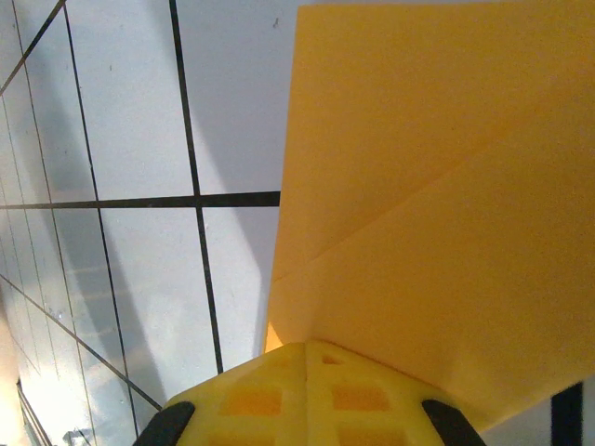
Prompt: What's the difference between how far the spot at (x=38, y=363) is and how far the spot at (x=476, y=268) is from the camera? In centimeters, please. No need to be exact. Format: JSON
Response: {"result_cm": 37}

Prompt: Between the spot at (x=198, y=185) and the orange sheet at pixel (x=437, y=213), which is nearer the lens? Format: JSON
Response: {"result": "orange sheet at pixel (x=437, y=213)"}

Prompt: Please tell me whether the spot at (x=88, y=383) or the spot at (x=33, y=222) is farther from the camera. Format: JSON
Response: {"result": "spot at (x=33, y=222)"}

